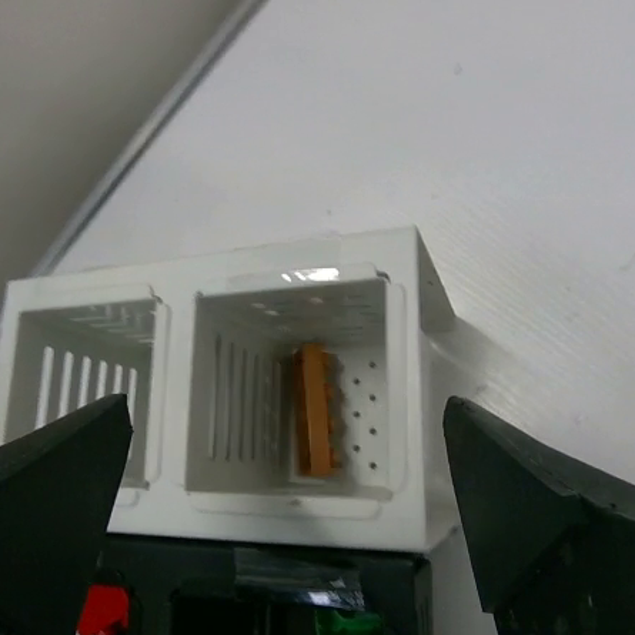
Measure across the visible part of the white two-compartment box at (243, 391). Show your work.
True span ≈ 21.6 cm
Edge pixels: (8, 395), (447, 389)
Apparent span = sqrt((447 - 8)^2 + (395 - 389)^2) = 439 px
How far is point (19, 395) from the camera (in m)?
0.244
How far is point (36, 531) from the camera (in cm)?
9.9
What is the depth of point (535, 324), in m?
0.294
